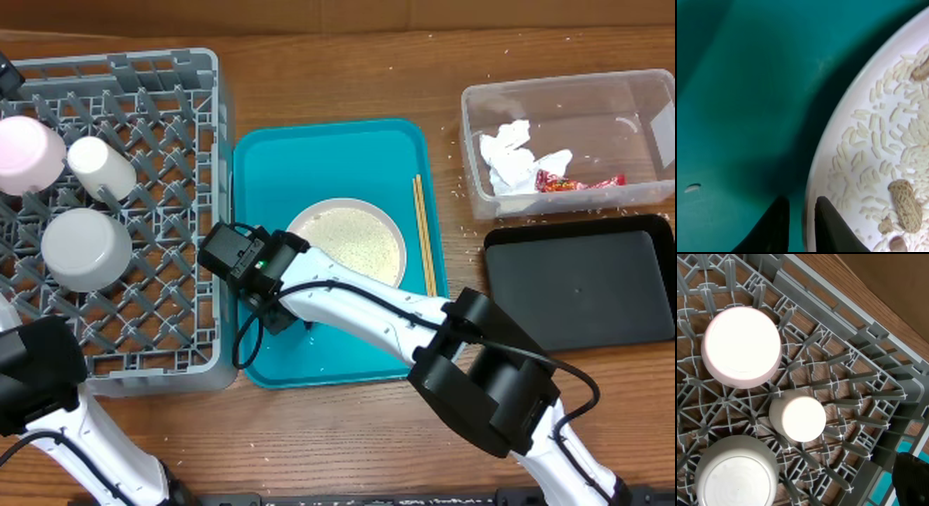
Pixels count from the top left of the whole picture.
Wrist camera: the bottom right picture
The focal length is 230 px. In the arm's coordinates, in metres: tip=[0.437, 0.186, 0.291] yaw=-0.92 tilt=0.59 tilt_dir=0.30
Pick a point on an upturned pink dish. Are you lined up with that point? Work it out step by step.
Upturned pink dish: pixel (741, 345)
Where the gripper would land: (746, 416)
Offset right in the picture ≈ -0.013 m
Offset up in the picture ≈ 0.099 m
Picture right, in the arm's axes = (cos(yaw), sin(yaw)) = (cos(-0.92), sin(-0.92)) = (0.606, -0.796)
Picture up, in the arm's axes = (-sin(yaw), cos(yaw)) = (0.796, 0.606)
Move = offset right × picture right + offset up × picture up = -0.013 × (0.606, -0.796) + 0.099 × (0.796, 0.606) = (0.071, 0.070) m
Goal = tip + move = (0.437, 0.186) + (0.071, 0.070) = (0.508, 0.256) m
Distance to move = √(0.071² + 0.070²) = 0.100 m
Lined up (within 0.02 m)? 0.100 ≥ 0.02, so no
